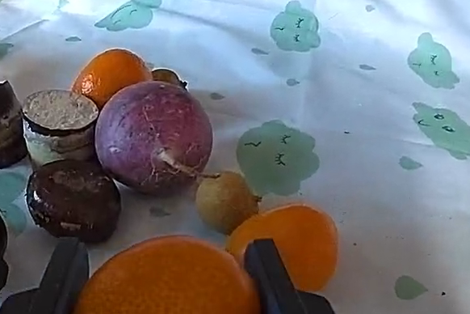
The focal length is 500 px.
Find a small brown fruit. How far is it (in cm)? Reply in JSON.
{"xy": [226, 200], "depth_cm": 19.4}
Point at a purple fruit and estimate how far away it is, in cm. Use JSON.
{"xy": [154, 133], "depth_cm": 20.2}
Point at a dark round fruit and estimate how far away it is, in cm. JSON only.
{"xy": [73, 200], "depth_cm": 19.0}
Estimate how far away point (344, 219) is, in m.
0.207
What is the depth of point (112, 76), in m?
0.249
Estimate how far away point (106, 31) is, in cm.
41.6
